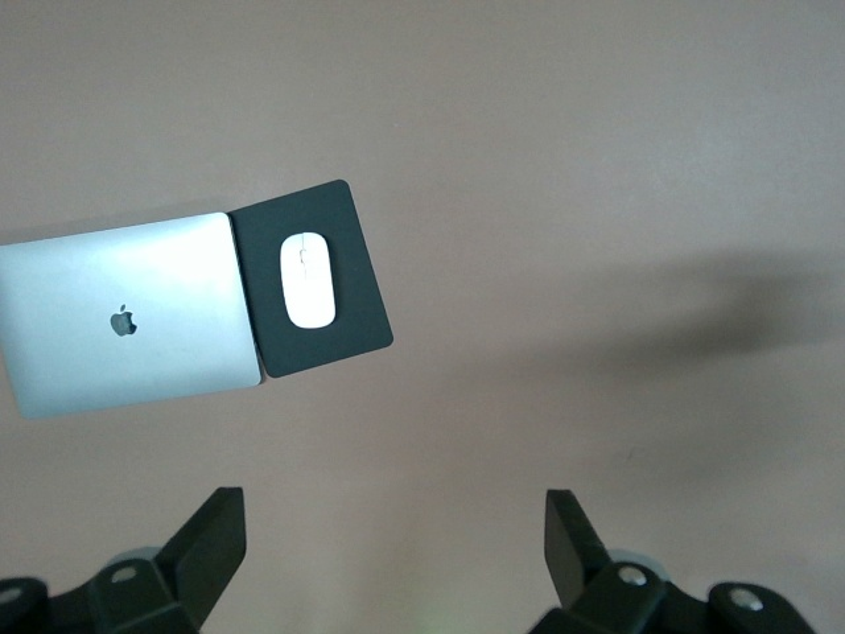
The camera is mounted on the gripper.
How long is the white mouse, as best you can tell, in cm? Reply in plain English.
The longest measurement of the white mouse is around 11.0 centimeters.
Is the white mouse more than 3 centimeters in width?
Yes
distance the white mouse at [304, 256] and the laptop at [127, 316]
Use cm. Reply in plain English.
The vector from the white mouse at [304, 256] to the laptop at [127, 316] has a length of 22.6 centimeters.
Report the depth value at the white mouse. Use cm. Reply in plain English.
The estimated depth of the white mouse from the camera is 59.7 centimeters.
